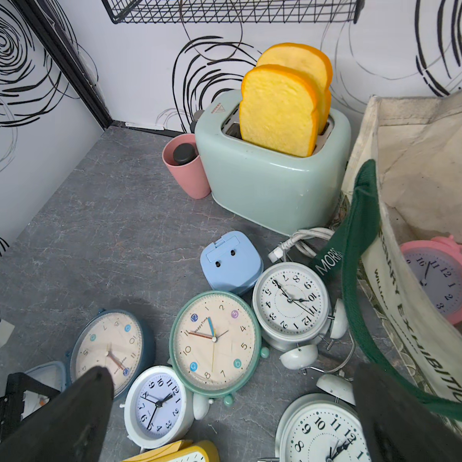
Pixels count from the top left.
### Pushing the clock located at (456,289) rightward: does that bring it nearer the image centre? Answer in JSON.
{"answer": "no"}

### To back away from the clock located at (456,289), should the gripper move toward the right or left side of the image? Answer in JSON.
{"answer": "left"}

